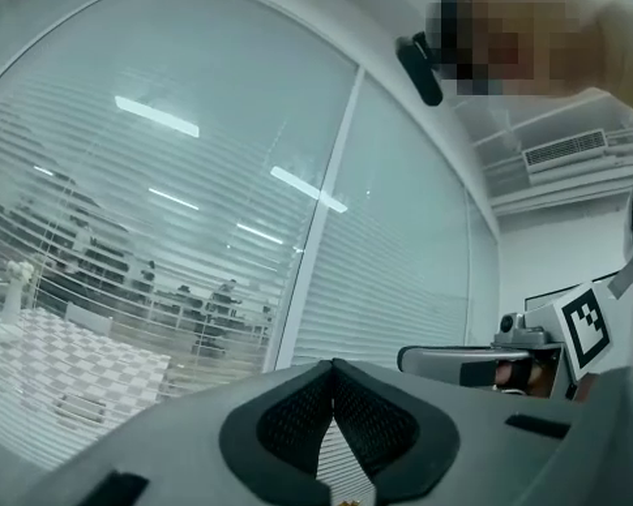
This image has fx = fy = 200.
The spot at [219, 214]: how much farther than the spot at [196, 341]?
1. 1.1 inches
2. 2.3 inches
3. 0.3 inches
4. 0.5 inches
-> 2
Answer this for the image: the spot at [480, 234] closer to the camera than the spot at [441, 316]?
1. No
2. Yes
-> 1
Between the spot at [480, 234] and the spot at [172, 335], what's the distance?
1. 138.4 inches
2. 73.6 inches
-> 2
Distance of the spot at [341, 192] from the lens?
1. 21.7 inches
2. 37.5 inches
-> 1
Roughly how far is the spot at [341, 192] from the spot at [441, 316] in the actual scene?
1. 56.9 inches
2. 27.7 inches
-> 2
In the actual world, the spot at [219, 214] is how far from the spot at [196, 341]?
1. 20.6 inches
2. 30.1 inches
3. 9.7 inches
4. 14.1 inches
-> 3
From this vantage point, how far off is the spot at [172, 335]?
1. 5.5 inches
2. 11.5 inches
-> 2
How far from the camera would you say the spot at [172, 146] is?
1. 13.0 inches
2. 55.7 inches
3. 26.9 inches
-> 1
